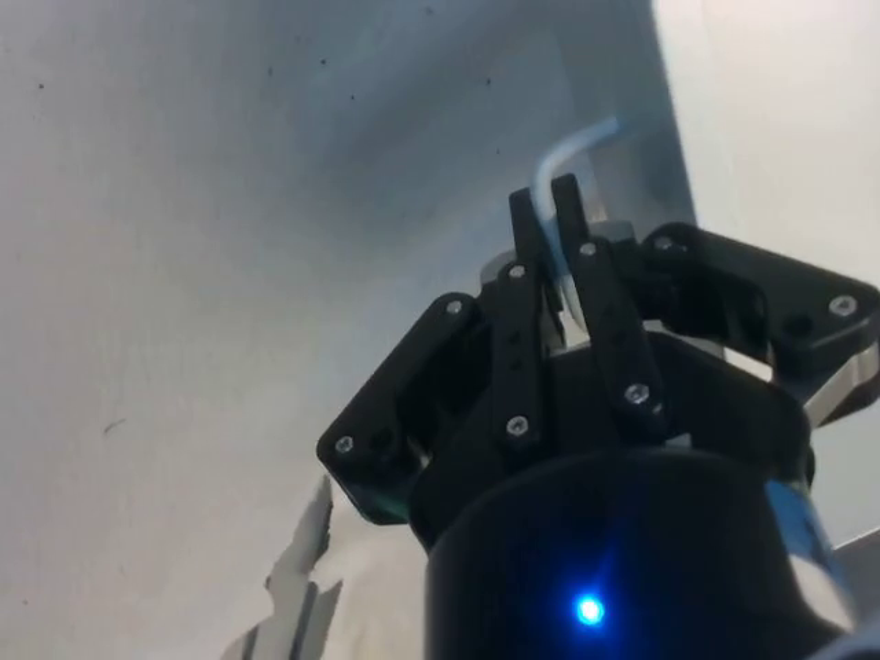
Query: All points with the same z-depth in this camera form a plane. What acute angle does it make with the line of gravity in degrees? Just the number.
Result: 56
